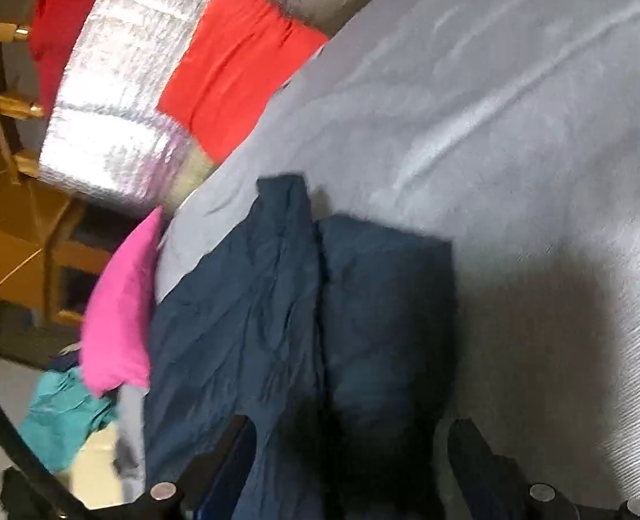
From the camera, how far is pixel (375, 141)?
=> 0.276 metres
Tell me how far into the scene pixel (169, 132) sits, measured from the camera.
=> 0.953 metres
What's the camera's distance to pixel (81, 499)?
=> 0.647 metres
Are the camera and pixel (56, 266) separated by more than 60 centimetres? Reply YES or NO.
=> YES
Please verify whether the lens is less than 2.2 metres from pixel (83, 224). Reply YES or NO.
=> YES
